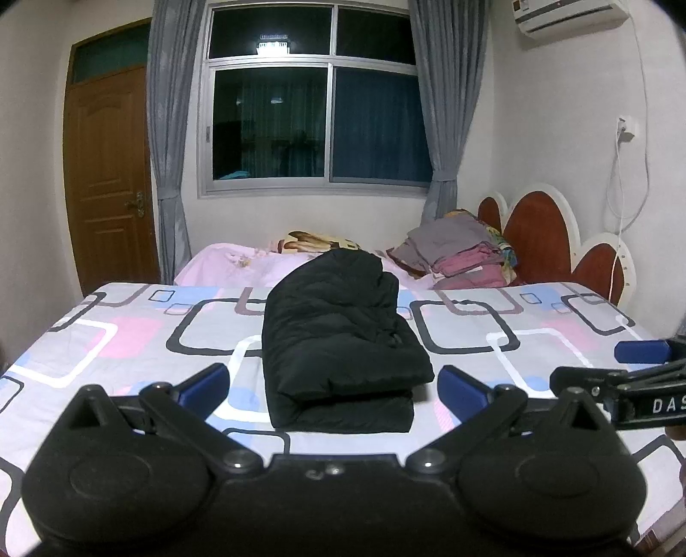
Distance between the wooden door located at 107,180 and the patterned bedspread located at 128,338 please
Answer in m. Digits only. 1.82
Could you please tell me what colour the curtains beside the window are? The curtains beside the window are grey.
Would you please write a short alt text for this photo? A robot gripper faces a folded black padded item on a bed in a room with a window and a door.
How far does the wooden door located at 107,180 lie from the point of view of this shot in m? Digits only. 1.71
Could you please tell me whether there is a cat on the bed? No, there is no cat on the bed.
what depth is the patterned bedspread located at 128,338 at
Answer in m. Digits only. 0.58
